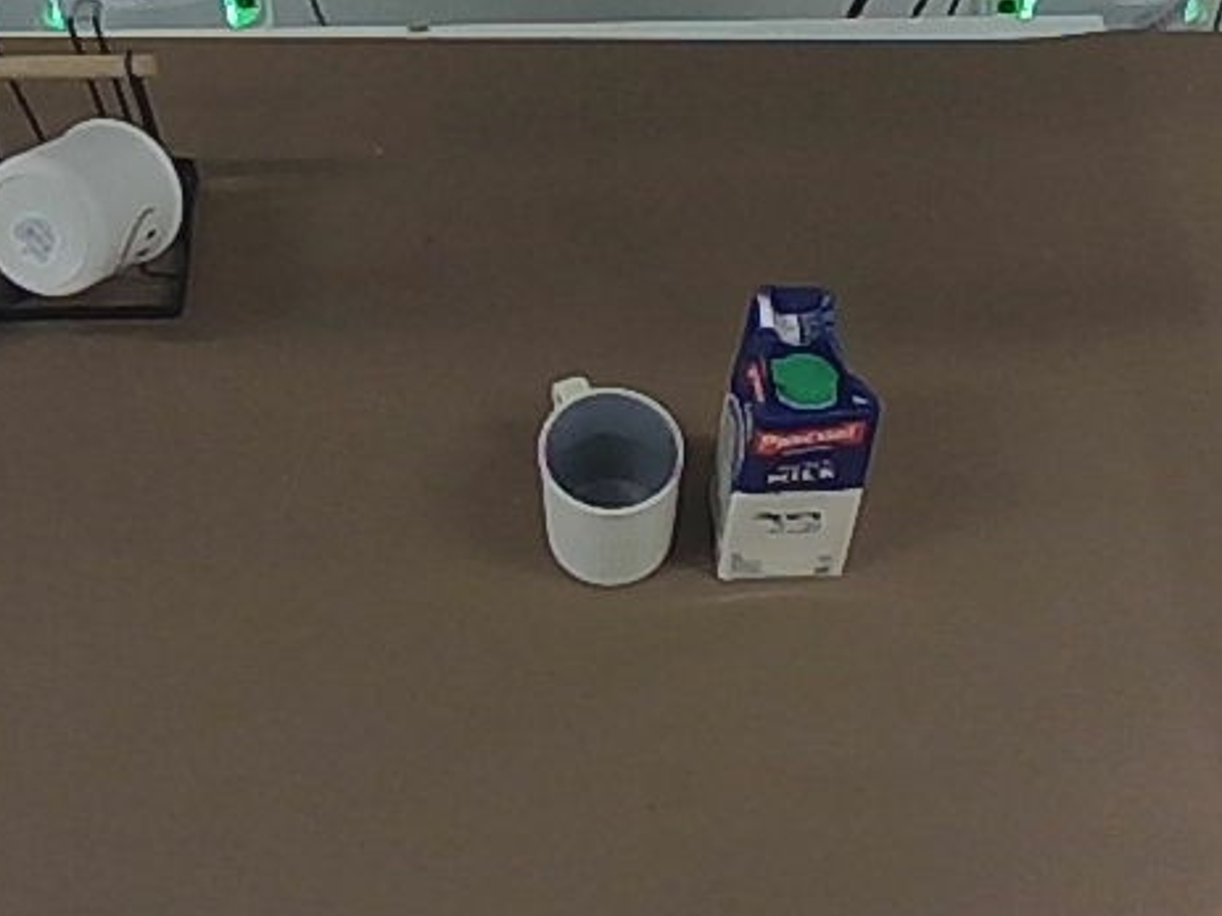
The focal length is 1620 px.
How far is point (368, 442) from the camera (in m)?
1.032
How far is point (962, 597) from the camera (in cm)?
97.2
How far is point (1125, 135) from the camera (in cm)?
119.4
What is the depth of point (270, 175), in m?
1.162
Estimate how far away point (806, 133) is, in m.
1.199
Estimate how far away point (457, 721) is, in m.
0.921
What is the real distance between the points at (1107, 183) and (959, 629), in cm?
38.3
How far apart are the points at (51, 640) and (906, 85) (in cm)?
71.5
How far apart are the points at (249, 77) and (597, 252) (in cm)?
31.1
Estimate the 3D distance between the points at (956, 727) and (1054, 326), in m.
0.307
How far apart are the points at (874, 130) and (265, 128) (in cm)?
45.0
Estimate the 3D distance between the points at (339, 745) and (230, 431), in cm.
23.2
